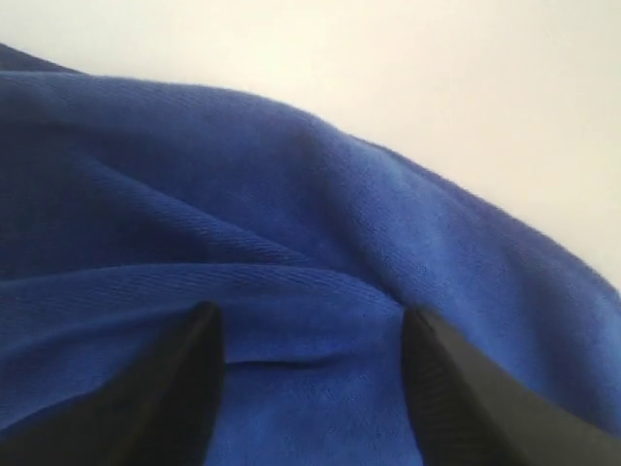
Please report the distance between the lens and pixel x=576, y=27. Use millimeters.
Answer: 156 mm from the camera.
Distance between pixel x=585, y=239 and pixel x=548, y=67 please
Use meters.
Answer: Approximately 0.056 m.
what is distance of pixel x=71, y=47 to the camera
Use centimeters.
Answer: Depth: 17.2 cm.
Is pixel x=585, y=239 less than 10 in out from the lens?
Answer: Yes.
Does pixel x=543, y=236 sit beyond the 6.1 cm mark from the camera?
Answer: Yes.
